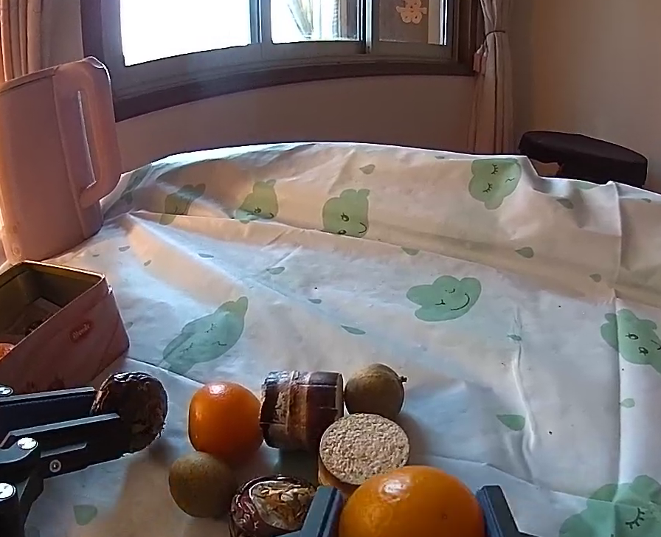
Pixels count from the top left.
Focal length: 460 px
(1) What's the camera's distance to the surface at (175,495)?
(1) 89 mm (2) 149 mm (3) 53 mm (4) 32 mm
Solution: (2) 149 mm
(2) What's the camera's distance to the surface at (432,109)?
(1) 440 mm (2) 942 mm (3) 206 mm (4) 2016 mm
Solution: (4) 2016 mm
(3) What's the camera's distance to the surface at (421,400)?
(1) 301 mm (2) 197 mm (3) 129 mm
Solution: (2) 197 mm
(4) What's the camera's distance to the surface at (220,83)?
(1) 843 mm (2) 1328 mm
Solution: (2) 1328 mm
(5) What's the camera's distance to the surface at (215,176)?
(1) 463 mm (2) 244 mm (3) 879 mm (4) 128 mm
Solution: (1) 463 mm
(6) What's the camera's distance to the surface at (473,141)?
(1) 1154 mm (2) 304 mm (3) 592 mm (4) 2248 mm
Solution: (4) 2248 mm
